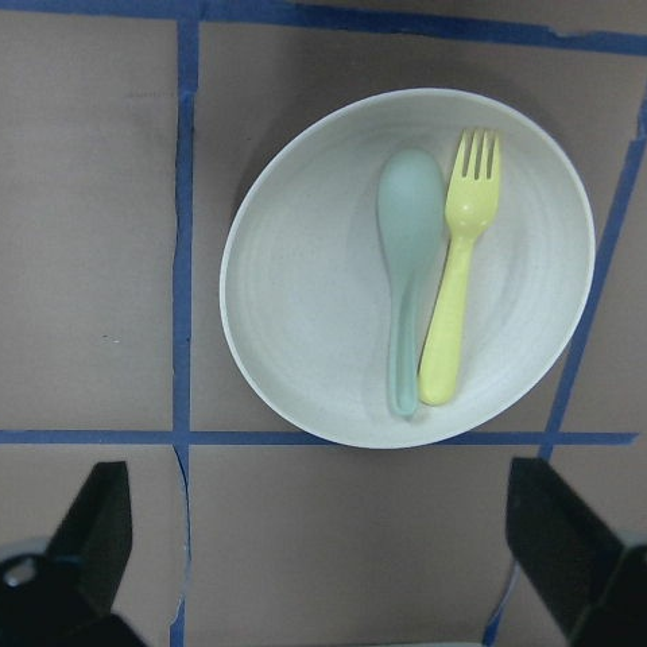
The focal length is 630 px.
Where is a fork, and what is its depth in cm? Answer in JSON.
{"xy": [475, 178], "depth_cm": 31.4}
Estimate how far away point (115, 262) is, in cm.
33.2
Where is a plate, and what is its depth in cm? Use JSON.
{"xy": [305, 299], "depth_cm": 35.3}
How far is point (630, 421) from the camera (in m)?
0.413
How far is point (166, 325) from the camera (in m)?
0.351
